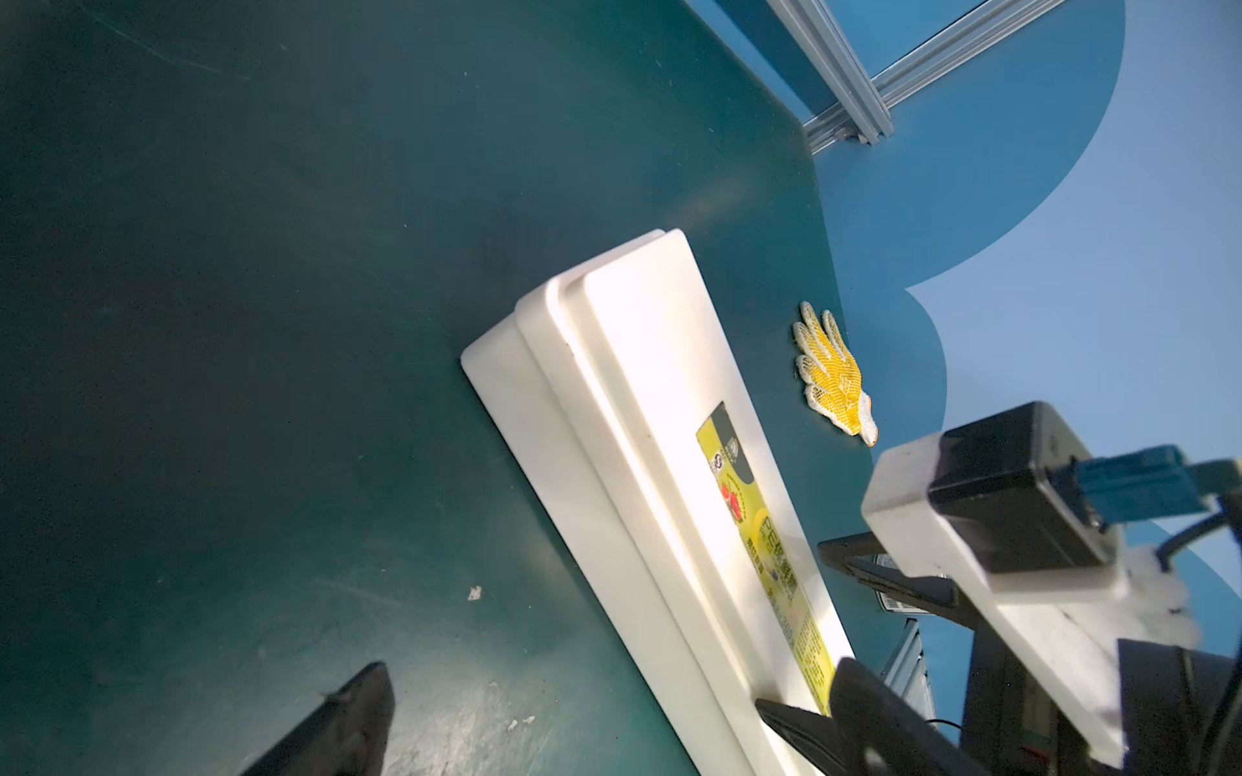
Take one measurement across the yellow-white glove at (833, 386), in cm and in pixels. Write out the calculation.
Actual size ≈ 16.6 cm
Edges: (802, 303), (852, 434)
Size in the image = sqrt((852 - 802)^2 + (434 - 303)^2) = 140 px
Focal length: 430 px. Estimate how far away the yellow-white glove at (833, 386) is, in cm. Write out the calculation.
Depth = focal length * actual size / size in the image = 430 * 16.6 / 140 = 51.0 cm
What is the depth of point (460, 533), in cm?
19.2
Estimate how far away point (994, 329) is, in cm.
56.2
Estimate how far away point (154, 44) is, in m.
0.15
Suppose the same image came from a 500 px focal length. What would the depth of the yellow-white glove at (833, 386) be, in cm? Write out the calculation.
Depth = focal length * actual size / size in the image = 500 * 16.6 / 140 = 59.3 cm
